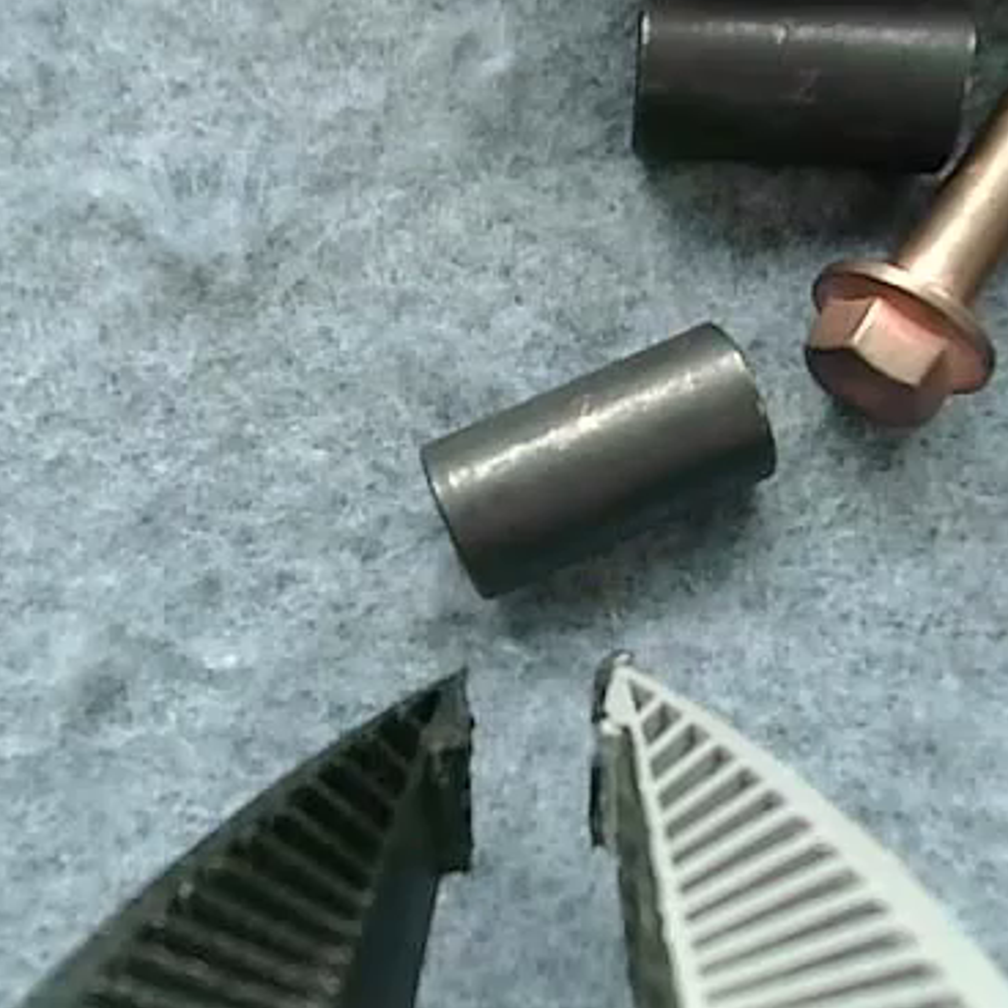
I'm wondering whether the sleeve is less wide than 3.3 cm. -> yep
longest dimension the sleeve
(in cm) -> 3.4
